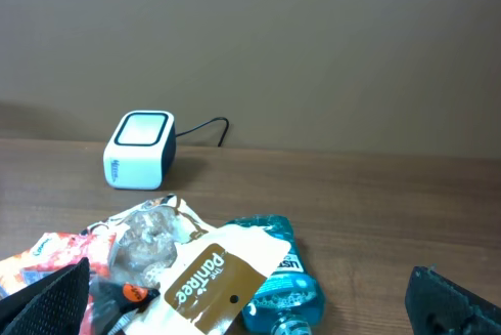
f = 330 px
Measured against the claw, the white printed label located at (289, 264) lies right.
Measured against the claw, the white barcode scanner lies left.
Measured against the claw, the blue bottle lies right.
